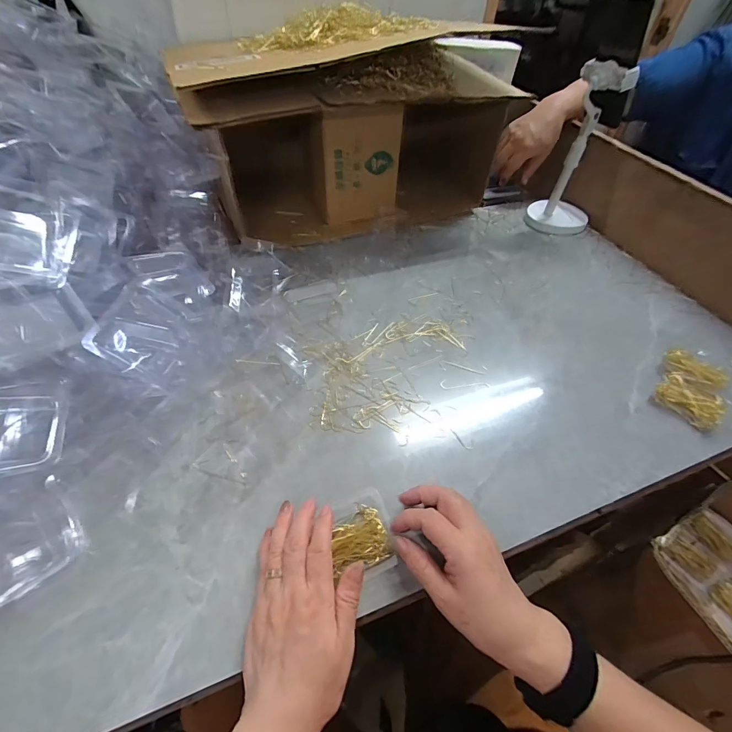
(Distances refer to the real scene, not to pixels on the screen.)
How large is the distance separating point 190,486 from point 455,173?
756 mm

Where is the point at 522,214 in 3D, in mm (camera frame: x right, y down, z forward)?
(342, -332, 822)

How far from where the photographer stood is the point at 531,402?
0.475m

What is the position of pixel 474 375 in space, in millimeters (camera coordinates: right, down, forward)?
(146, 13, 504)

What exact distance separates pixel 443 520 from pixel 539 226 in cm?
69.5

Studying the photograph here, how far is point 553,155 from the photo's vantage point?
847mm

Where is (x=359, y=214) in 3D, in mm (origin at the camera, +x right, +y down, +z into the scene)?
(-13, -303, 750)

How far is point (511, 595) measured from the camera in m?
0.294

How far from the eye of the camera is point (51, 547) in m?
0.337

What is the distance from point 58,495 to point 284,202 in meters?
0.767

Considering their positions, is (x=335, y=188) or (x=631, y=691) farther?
(x=335, y=188)

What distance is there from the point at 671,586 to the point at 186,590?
1.698 ft

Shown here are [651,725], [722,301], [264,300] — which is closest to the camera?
[651,725]

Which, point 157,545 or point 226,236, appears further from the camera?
point 226,236

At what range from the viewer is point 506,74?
2.843 feet

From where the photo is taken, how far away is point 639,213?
768mm

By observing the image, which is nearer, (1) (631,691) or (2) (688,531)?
(1) (631,691)

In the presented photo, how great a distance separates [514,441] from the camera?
44.0 cm

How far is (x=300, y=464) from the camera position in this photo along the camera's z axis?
40.6 centimetres

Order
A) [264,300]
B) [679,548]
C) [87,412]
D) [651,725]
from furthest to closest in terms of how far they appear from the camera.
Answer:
1. [679,548]
2. [264,300]
3. [87,412]
4. [651,725]

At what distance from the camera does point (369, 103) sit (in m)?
0.526

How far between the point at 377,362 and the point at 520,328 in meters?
0.236

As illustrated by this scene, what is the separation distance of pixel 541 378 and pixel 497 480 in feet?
0.573
